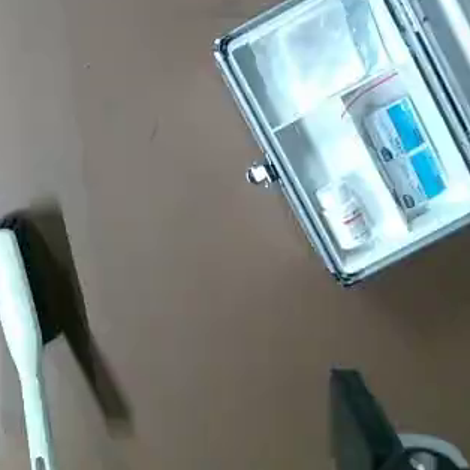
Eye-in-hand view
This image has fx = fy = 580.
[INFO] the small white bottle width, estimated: 0.035 m.
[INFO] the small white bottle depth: 0.526 m.
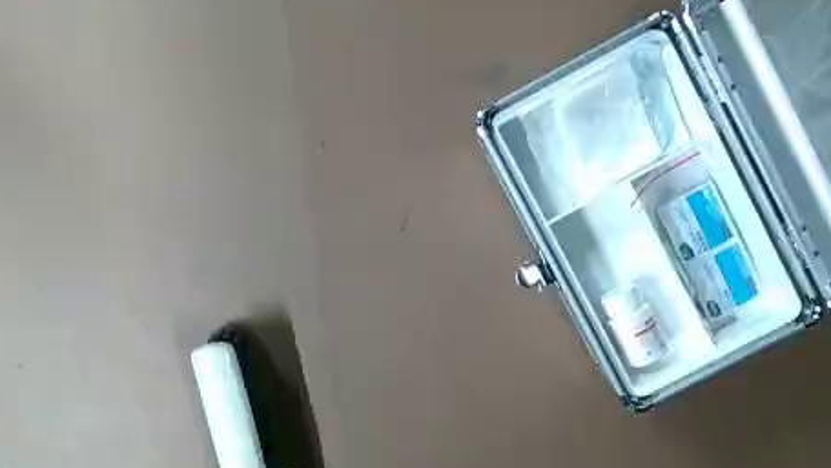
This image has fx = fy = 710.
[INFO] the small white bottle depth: 0.525 m.
